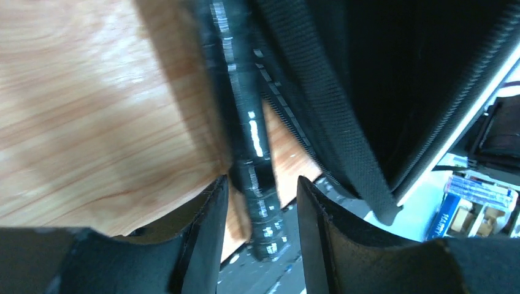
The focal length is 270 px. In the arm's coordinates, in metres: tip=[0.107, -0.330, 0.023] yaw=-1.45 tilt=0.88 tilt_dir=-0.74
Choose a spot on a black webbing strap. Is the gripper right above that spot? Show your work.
Black webbing strap: at (293, 18)
Spot straight below the gripper: (262, 180)
Error right in the image ≈ -0.012 m (measured in the arm's xy plane; from this camera angle, the point appears right of the landing spot)
Error up in the image ≈ 0.080 m
Image right, in the arm's axes = (cos(yaw), sin(yaw)) = (cos(-1.45), sin(-1.45)) = (0.121, -0.993)
Image up, in the arm's axes = (-sin(yaw), cos(yaw)) = (0.993, 0.121)
Move = error right × image right + error up × image up = -0.012 × (0.121, -0.993) + 0.080 × (0.993, 0.121) = (0.078, 0.022) m
New position = tip + move = (0.107, -0.330) + (0.078, 0.022) = (0.185, -0.308) m
Distance to move = √(0.078² + 0.022²) = 0.081 m
Lined up (within 0.02 m)? 0.081 ≥ 0.02, so no
